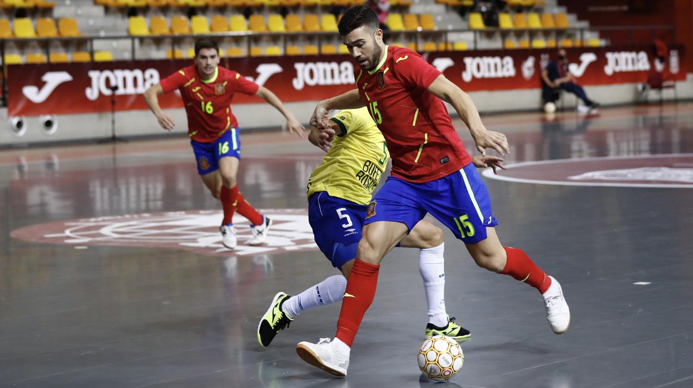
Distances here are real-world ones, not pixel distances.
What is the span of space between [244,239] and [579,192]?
478 cm

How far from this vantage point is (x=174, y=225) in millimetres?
11984

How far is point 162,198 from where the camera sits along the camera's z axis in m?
14.4

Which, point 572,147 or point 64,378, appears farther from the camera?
point 572,147

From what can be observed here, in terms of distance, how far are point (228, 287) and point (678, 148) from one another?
1236 centimetres

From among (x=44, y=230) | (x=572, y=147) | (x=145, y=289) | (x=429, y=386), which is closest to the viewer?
(x=429, y=386)

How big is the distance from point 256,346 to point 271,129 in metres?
21.9

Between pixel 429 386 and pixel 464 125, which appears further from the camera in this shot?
pixel 464 125

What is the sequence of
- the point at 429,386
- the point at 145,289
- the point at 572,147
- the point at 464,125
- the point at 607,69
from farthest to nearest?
the point at 607,69
the point at 464,125
the point at 572,147
the point at 145,289
the point at 429,386

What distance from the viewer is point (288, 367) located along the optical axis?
19.7 feet

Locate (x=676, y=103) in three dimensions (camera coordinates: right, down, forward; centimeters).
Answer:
(1085, -299, 3556)

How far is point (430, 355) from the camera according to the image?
5.59 meters

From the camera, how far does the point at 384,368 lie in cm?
590

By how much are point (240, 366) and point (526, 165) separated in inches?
464

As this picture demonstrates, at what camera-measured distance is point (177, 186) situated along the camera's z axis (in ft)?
51.6

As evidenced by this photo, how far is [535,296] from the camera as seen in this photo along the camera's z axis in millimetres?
7660

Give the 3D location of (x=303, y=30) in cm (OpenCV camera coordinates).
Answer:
(-121, -458, 3022)

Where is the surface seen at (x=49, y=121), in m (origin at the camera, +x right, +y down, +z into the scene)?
(-6.79, -1.66, 24.72)

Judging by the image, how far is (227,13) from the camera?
30234 mm

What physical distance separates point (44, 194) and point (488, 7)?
71.3ft

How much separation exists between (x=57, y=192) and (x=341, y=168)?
31.7ft

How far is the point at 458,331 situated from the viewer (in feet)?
21.2

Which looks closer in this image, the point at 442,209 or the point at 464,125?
the point at 442,209
